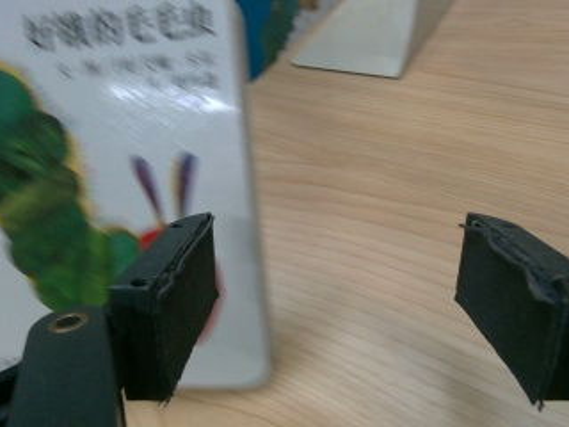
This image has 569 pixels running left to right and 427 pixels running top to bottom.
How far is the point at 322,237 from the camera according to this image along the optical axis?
174 mm

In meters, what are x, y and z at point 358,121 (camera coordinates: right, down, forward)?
(0.042, -0.052, 0.216)

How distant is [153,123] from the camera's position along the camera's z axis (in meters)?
0.122

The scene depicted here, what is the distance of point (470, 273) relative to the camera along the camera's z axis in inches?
3.45

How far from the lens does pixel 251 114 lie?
0.249 metres

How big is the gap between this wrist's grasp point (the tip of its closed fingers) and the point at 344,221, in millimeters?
66

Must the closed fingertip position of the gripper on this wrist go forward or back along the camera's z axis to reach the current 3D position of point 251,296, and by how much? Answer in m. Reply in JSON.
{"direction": "forward", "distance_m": 0.020}

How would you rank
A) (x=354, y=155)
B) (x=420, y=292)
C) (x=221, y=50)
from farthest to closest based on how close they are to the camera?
1. (x=354, y=155)
2. (x=420, y=292)
3. (x=221, y=50)

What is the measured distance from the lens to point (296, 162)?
21.0 centimetres

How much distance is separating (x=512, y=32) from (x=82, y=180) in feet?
0.819

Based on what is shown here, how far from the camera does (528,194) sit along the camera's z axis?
0.157 metres

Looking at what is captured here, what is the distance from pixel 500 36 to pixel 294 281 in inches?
7.84

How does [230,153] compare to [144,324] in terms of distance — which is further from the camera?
[230,153]

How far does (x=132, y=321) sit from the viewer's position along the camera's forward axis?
0.067m

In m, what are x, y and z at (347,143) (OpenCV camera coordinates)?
(0.034, -0.038, 0.208)

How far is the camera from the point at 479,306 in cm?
8.4

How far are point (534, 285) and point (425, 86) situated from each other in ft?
0.589

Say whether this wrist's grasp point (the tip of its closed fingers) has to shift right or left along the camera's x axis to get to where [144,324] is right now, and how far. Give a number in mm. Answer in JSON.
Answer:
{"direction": "left", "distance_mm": 38}

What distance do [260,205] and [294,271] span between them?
45mm

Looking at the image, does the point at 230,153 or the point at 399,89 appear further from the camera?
the point at 399,89

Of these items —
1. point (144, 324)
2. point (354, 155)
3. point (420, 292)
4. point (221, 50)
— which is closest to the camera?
point (144, 324)

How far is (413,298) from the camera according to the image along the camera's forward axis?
14.5cm

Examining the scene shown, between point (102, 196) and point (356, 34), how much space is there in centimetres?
21.9

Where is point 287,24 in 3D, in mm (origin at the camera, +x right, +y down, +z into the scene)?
(2, -137, 279)

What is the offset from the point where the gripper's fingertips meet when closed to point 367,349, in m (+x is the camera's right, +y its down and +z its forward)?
(0.015, 0.043, 0.027)

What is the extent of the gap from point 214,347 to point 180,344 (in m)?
0.066

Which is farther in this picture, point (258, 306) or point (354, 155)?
point (354, 155)
